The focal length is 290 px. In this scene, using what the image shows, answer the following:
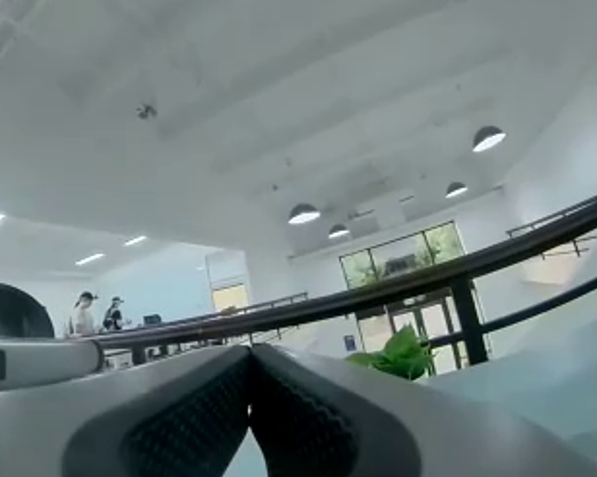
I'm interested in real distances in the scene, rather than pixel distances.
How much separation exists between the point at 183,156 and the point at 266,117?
5.052ft

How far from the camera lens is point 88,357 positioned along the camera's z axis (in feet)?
0.53

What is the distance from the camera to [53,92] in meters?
2.29

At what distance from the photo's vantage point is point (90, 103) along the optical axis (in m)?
2.67

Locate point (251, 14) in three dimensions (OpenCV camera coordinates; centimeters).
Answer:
(-41.0, -222.5, 241.5)

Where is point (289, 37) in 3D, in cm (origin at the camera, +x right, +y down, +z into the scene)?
(-3.6, -222.4, 284.6)

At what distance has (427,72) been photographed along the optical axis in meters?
3.98

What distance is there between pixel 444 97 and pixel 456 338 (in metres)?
5.14

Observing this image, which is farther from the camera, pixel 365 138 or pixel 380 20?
pixel 365 138

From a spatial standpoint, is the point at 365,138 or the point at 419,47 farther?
the point at 365,138

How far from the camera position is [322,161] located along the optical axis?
5.93 m

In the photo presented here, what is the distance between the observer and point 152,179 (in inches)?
151.86

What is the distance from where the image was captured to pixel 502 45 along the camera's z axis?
3.65m

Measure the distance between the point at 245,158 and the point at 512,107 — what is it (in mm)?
5207

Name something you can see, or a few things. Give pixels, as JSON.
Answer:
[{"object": "railing", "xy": [590, 229]}]

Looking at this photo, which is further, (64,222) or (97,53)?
(64,222)

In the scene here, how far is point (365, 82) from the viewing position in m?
3.90

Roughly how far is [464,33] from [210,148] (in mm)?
4182
